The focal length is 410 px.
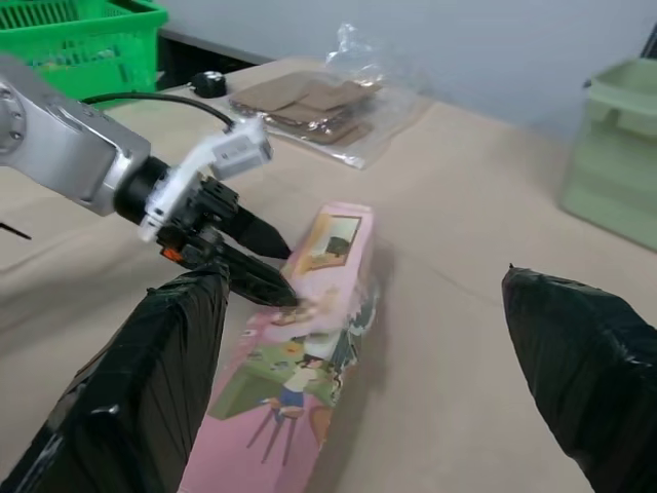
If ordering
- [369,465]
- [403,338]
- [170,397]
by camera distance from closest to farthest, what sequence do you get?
[170,397], [369,465], [403,338]

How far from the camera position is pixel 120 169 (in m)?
0.263

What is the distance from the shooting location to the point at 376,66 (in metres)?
0.679

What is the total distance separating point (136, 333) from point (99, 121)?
0.249 metres

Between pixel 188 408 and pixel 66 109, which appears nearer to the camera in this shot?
pixel 188 408

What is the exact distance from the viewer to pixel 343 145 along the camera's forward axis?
1.788 feet

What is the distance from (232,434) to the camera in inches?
7.99

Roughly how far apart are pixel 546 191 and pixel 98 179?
47.4 centimetres

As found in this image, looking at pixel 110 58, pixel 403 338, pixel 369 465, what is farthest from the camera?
pixel 110 58

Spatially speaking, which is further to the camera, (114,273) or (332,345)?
(114,273)

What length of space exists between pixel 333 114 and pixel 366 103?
3.20 inches

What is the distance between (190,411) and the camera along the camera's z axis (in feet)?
0.243

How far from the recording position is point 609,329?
6.5cm

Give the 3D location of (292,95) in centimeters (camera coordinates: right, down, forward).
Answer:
(-5.2, -23.2, 61.3)

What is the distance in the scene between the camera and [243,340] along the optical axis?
25.7 cm

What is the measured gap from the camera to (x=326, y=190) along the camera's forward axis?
48.0 cm

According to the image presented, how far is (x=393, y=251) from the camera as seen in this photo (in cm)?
39.4

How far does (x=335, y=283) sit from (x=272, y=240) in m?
0.082

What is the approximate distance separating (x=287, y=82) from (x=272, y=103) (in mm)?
85

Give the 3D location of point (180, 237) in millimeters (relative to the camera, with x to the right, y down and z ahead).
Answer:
(-98, -7, 273)

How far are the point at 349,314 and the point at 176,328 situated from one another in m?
0.219

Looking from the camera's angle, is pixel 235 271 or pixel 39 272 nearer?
pixel 235 271

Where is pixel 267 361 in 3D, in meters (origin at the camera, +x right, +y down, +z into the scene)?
(-0.035, 0.067, 0.243)
